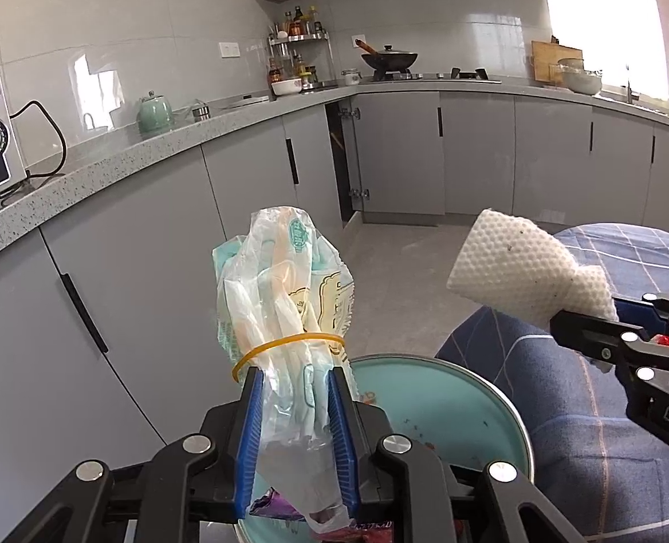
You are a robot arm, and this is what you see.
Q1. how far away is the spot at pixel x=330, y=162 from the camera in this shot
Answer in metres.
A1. It's roughly 1.419 m from the lens.

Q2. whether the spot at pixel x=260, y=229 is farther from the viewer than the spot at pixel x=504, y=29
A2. No

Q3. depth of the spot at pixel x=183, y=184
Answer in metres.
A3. About 0.639 m from the camera.

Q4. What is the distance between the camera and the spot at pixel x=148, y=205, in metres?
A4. Looks like 0.555 m.

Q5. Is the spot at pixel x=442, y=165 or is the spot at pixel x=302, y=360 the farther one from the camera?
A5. the spot at pixel x=442, y=165

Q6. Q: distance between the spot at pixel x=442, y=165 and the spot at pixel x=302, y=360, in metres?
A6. 1.809 m or so.

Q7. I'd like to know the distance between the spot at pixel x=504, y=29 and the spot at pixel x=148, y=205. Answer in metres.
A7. Close to 2.288 m.

